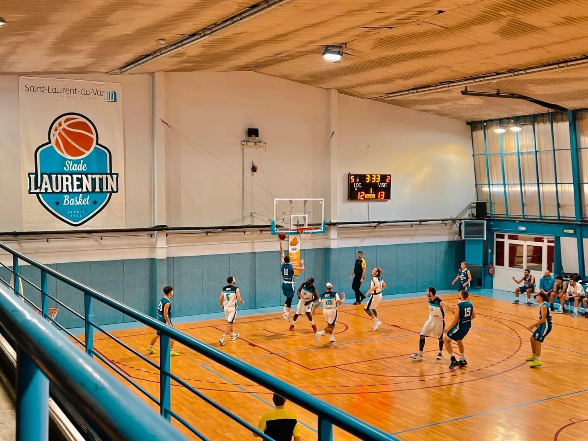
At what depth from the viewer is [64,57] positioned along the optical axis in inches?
626

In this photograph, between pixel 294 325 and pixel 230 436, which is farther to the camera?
pixel 294 325

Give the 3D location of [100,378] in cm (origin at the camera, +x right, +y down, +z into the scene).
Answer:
(-31, 25, 100)

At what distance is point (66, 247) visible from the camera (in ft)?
62.3

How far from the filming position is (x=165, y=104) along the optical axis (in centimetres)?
2056

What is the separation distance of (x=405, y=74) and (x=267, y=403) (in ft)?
41.5

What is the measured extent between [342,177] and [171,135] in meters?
7.24

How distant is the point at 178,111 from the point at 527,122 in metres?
14.9

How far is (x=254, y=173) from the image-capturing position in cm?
2242

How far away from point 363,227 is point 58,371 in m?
24.3

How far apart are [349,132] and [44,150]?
37.8 ft

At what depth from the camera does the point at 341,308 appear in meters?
23.1

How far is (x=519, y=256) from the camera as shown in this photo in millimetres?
27162

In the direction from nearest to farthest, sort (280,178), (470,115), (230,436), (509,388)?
1. (230,436)
2. (509,388)
3. (280,178)
4. (470,115)

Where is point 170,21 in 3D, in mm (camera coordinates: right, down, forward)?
(-2595, -4184, 13095)

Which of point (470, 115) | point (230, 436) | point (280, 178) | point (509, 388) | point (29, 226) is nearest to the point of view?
point (230, 436)

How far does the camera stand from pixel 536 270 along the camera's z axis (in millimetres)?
26521

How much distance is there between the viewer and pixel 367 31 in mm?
15840

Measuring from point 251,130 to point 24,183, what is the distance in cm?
774

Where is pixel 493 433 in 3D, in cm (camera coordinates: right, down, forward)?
(354, 377, 1102)

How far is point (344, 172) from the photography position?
968 inches

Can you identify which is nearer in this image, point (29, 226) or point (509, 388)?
point (509, 388)

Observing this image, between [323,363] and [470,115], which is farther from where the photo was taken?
[470,115]
